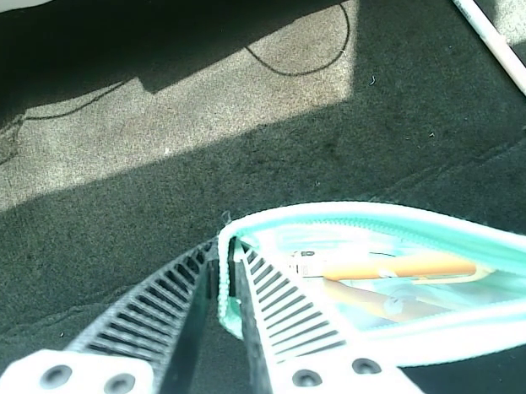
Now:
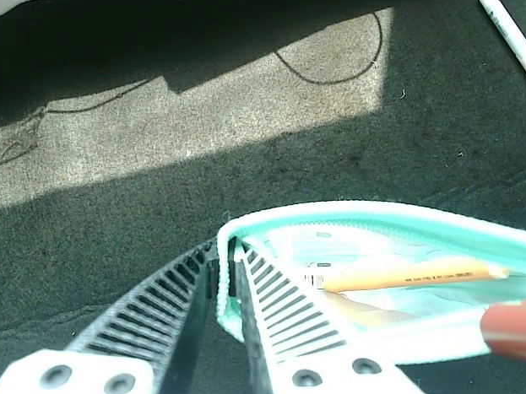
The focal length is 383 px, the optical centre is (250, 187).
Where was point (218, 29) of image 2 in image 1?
[189, 28]
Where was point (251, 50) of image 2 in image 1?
[222, 46]
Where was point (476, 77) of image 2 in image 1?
[442, 59]
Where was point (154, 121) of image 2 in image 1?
[132, 122]
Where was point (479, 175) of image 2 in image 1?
[453, 155]
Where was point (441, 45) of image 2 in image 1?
[406, 31]
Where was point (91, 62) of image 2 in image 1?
[67, 68]
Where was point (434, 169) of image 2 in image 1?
[408, 151]
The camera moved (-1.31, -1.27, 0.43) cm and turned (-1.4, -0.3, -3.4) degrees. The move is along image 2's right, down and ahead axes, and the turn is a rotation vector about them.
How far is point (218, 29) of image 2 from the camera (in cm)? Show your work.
Match in image 1: (189, 28)
Lens distortion: small
With the camera's turn undone = (189, 28) rotated by (1.4, 0.3, 3.4) degrees = (200, 14)
Disparity in x = 200 − 218 = -18 px
Pixels from centre = 200 − 250 = -50 px
Depth = (focal length × move right − pixels from centre × move ahead) ÷ disparity = (383 × (-1.31) − (-50) × 0.43) ÷ (-18) = (-501.73 − (-21.5)) ÷ (-18) = -480.23 ÷ (-18) = 26.7 cm
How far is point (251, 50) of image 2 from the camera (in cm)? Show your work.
Match in image 1: (222, 46)
Lens distortion: small
With the camera's turn undone = (222, 46) rotated by (1.4, 0.3, 3.4) degrees = (233, 34)
Disparity in x = 233 − 251 = -18 px
Pixels from centre = 233 − 250 = -17 px
Depth = (focal length × move right − pixels from centre × move ahead) ÷ disparity = (383 × (-1.31) − (-17) × 0.43) ÷ (-18) = (-501.73 − (-7.31)) ÷ (-18) = -494.42 ÷ (-18) = 27.5 cm
